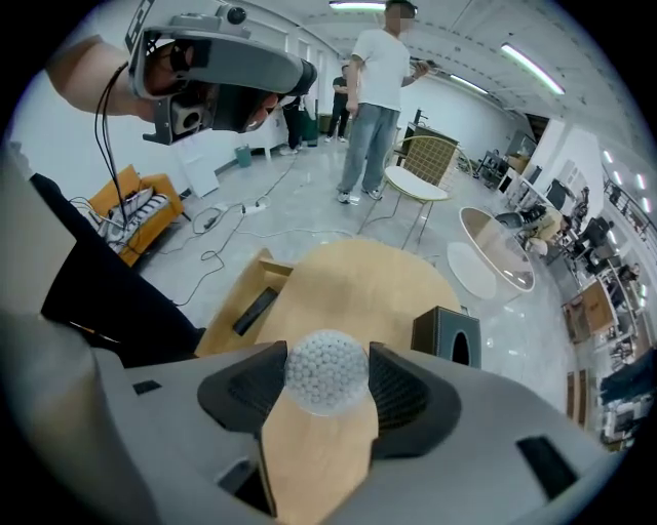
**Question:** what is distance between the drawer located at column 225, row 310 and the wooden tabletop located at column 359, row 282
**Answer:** 399 millimeters.

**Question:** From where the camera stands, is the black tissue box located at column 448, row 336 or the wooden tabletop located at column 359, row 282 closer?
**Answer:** The black tissue box.

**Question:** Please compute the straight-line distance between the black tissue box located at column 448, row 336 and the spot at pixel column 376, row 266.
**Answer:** 259 millimeters.

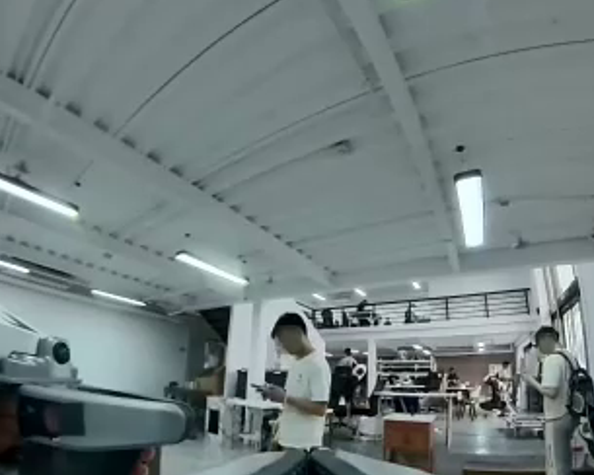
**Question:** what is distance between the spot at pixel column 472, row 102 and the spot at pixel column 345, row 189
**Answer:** 1289 millimeters.

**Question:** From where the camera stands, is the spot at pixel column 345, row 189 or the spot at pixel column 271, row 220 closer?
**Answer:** The spot at pixel column 345, row 189.

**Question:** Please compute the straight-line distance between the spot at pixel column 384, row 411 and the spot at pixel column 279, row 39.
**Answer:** 4653 millimeters.

